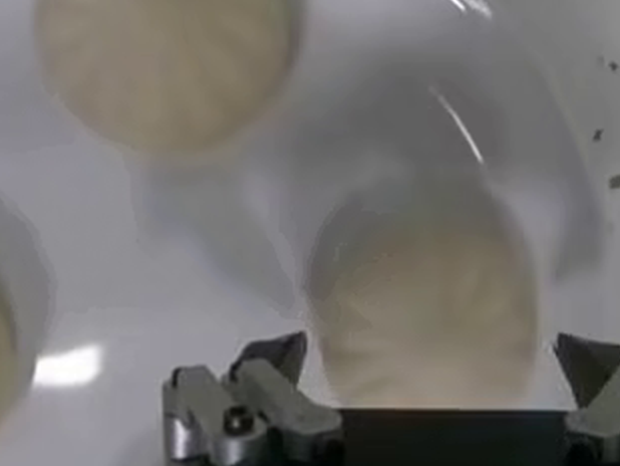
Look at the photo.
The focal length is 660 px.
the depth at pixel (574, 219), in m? 0.254m
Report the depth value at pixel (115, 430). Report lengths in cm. 24.3cm
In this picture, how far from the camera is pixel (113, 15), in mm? 226mm
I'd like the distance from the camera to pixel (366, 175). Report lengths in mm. 246mm
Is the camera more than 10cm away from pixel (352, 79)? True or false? True
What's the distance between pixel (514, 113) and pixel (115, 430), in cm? 18.4cm
